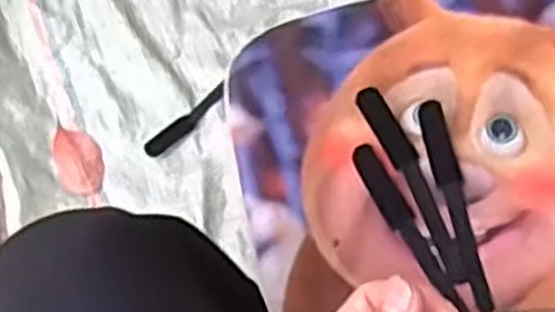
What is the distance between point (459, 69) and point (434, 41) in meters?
0.026

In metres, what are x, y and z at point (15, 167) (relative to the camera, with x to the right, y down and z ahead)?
(-0.250, 0.011, 0.825)

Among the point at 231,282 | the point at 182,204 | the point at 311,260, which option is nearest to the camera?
the point at 231,282

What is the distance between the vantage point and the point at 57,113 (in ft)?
2.805

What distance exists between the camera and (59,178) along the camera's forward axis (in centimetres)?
82.8

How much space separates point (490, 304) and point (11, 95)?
0.545 metres

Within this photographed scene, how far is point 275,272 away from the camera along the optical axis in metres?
0.523

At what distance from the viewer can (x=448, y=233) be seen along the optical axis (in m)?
0.530

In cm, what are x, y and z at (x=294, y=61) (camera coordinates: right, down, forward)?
(1.2, -6.3, 57.3)

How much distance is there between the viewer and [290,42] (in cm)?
57.5

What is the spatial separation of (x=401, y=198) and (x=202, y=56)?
38.3 cm

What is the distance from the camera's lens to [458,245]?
527 mm

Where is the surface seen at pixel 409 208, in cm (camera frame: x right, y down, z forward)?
(8.3, 3.3, 53.6)

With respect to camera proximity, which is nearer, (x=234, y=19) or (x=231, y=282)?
(x=231, y=282)

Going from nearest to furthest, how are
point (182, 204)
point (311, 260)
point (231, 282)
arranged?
point (231, 282) → point (311, 260) → point (182, 204)

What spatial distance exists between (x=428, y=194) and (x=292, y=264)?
0.096 metres

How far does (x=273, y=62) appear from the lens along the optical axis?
57.3cm

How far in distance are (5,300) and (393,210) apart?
0.878 ft

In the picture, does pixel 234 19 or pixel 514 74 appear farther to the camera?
pixel 234 19

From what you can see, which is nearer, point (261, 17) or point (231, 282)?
point (231, 282)

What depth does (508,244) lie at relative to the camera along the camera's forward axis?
525 millimetres

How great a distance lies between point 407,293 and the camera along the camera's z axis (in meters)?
0.298

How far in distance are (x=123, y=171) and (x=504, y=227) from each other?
0.418 m
